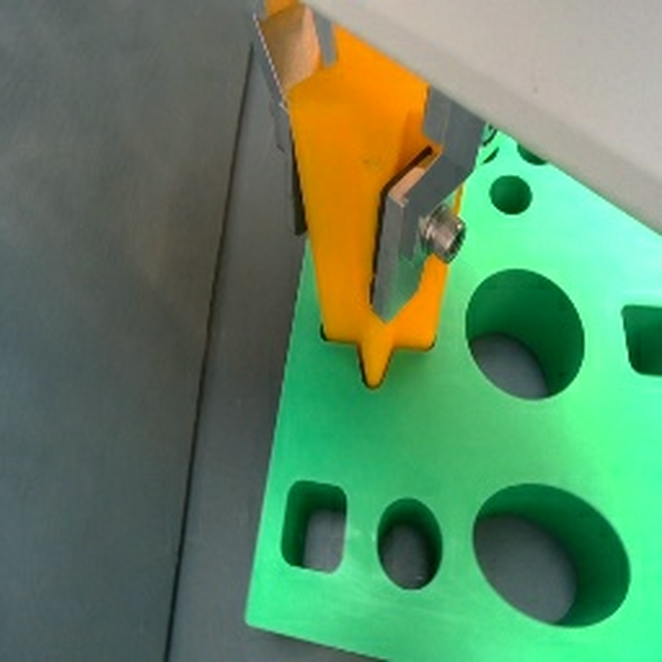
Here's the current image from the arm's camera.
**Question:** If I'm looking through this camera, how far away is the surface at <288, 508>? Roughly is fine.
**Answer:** 17 cm

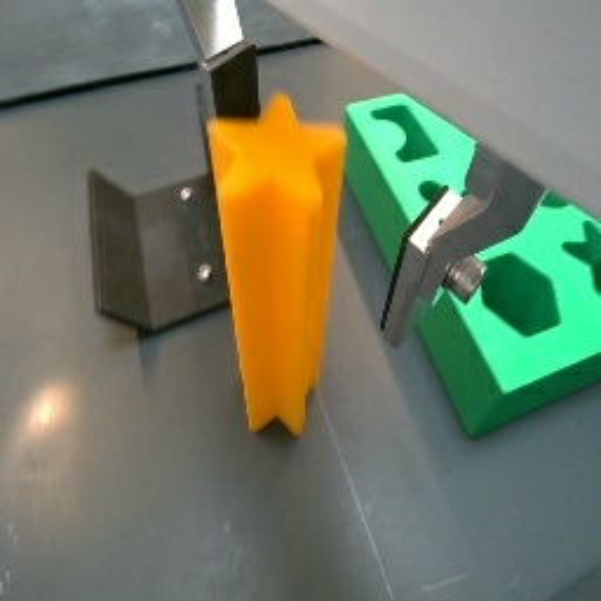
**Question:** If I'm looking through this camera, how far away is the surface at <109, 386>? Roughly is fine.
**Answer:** 25 cm

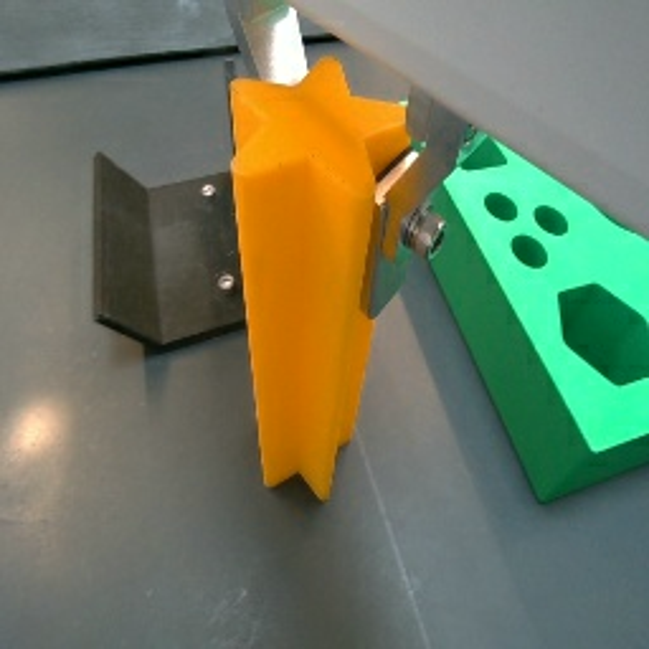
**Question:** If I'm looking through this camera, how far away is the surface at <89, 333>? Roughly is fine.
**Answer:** 25 cm

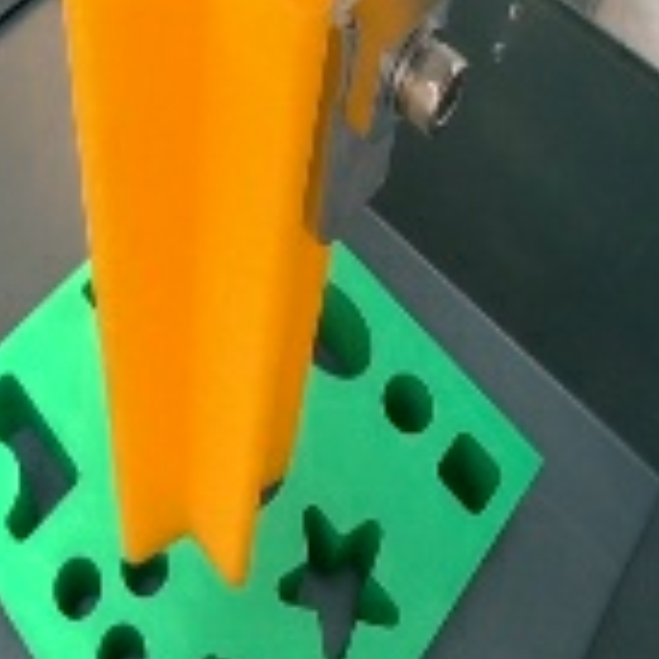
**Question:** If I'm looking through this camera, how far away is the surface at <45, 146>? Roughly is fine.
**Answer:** 49 cm

